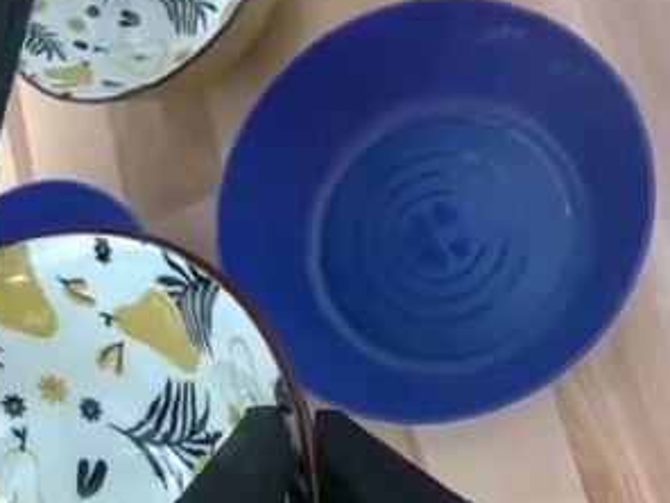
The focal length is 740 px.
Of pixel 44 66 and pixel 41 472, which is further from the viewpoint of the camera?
pixel 44 66

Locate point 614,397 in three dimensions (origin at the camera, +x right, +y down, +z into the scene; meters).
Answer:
(0.078, 0.042, 0.218)

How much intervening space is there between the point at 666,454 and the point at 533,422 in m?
0.035

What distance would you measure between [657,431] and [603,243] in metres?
0.053

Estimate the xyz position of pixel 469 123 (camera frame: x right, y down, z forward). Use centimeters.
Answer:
(4.2, -4.1, 24.9)

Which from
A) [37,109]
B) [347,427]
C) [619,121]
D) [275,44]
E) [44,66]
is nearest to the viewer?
[347,427]

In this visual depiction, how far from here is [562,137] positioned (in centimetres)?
23.1

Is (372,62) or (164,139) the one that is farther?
(164,139)

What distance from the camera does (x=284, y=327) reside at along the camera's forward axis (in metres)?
0.234

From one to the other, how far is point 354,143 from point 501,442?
4.23 inches

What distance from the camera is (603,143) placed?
21.1cm

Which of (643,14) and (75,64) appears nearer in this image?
(643,14)

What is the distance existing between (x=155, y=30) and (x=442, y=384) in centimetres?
17.4

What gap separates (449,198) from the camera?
9.68 inches

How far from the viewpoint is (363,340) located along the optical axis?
0.244 metres

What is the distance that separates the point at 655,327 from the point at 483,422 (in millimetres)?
54

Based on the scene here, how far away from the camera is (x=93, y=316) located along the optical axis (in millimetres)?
139

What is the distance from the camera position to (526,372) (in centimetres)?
20.5

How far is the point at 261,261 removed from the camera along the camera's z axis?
23.9 cm

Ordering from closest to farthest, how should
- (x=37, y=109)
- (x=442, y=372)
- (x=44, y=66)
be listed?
(x=442, y=372) → (x=44, y=66) → (x=37, y=109)

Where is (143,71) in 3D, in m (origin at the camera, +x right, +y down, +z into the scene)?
(-0.074, -0.069, 0.281)

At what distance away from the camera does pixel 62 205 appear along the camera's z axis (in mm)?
259

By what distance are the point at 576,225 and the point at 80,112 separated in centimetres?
20.2
